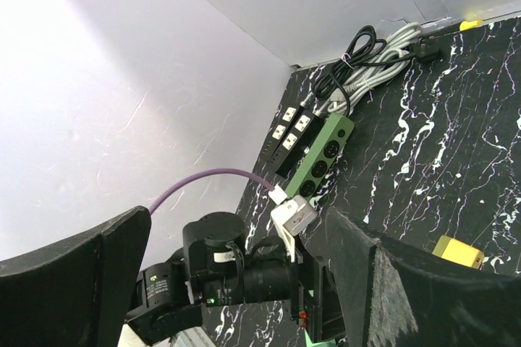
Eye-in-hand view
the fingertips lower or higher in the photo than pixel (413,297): Higher
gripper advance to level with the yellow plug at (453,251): 8.8 cm
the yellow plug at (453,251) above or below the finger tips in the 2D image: Below
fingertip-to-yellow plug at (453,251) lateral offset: Right by 25.4 cm
